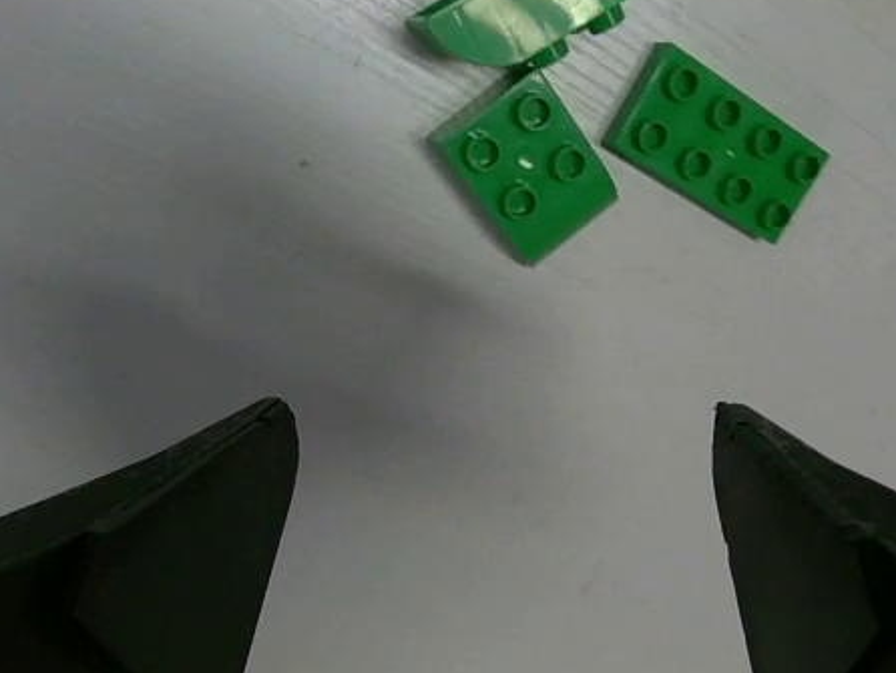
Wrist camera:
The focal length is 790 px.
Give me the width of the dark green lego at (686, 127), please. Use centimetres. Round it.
3

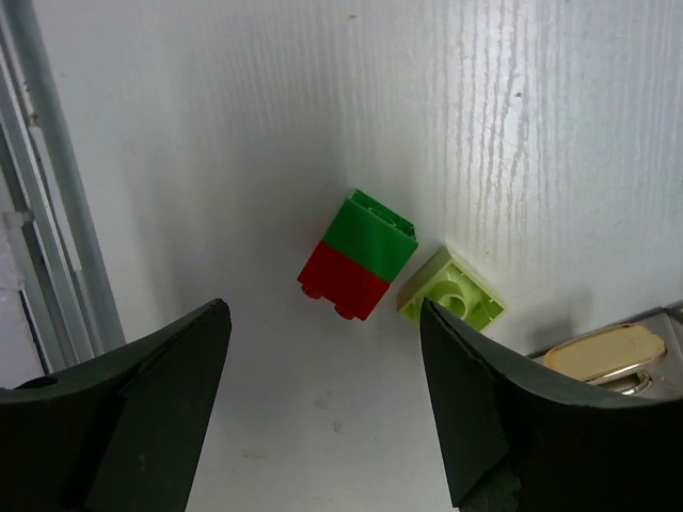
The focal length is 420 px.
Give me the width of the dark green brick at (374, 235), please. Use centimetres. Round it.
3

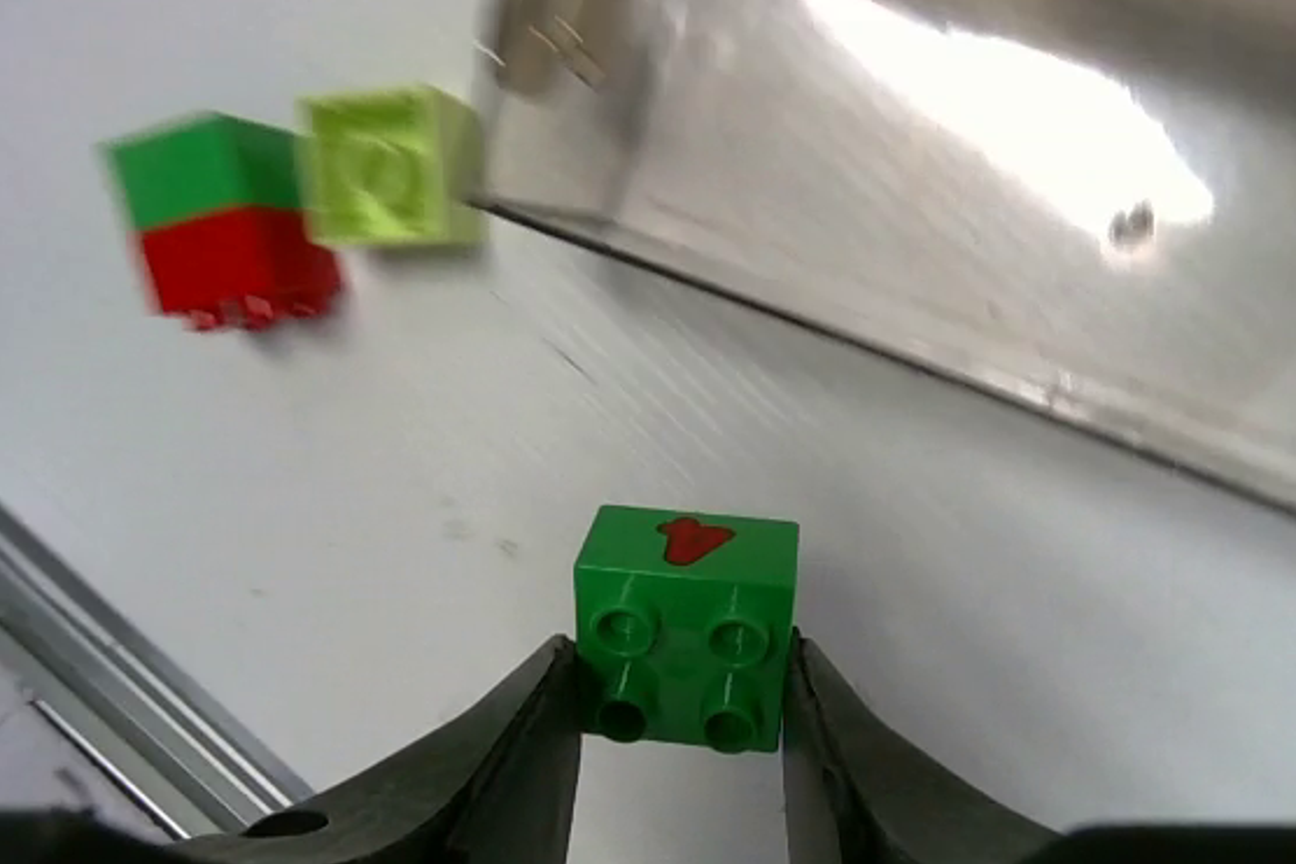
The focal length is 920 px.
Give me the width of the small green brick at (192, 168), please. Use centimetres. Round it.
2

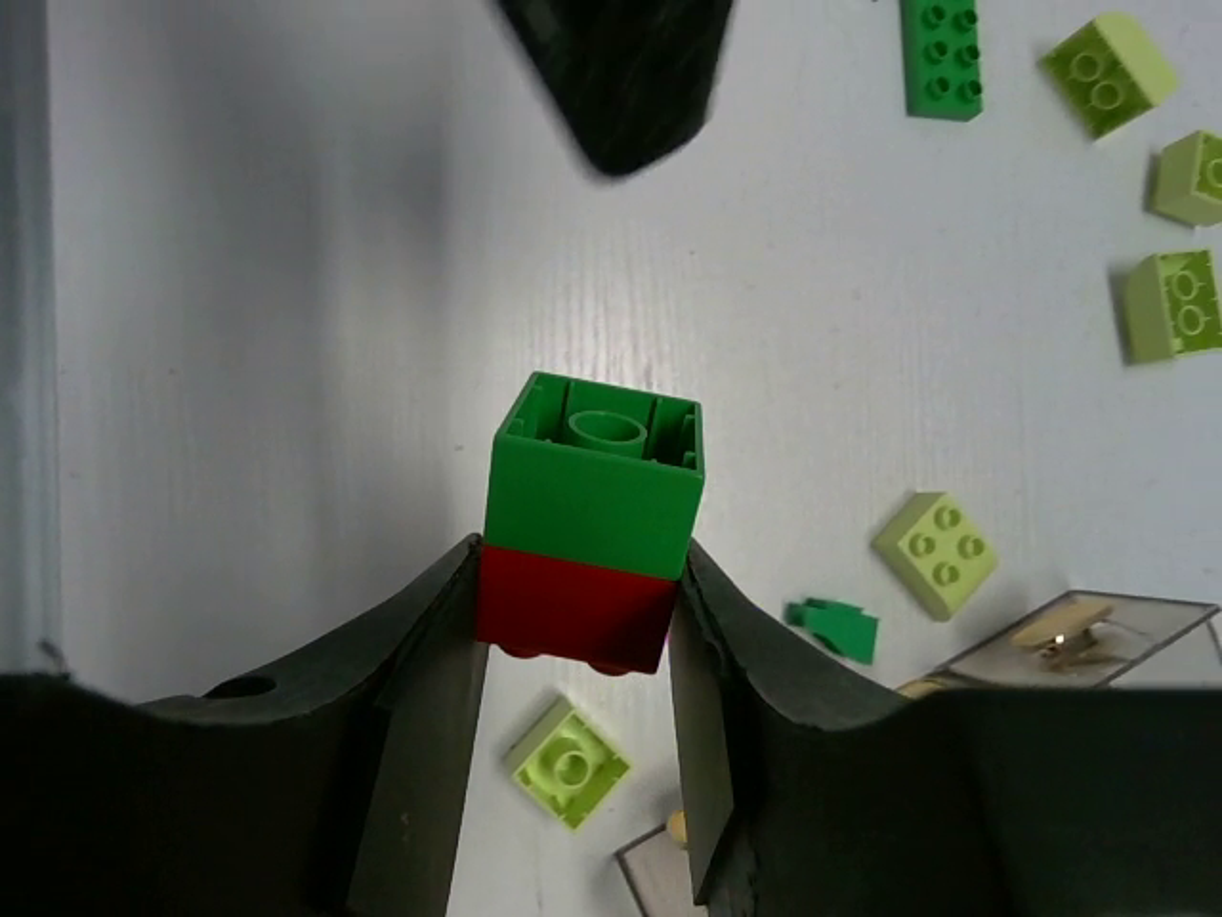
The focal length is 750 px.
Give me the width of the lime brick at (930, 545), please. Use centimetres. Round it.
4

